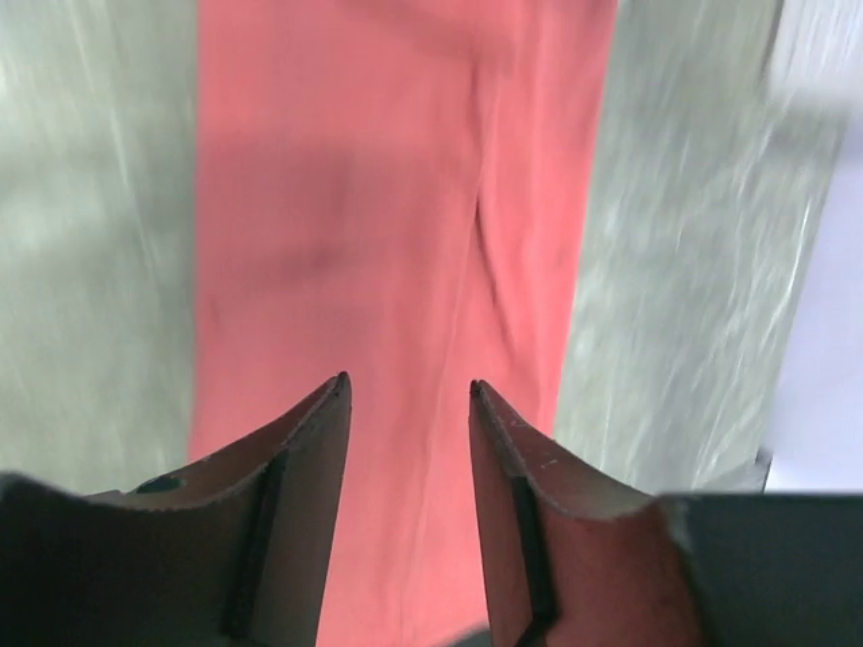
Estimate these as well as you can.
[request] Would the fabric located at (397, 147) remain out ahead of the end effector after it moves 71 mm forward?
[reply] Yes.
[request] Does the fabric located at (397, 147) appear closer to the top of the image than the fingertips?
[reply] Yes.
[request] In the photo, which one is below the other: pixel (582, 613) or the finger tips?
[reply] Pixel (582, 613) appears below the finger tips in the photo.
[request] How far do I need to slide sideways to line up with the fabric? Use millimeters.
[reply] My estimate is 12 mm left.
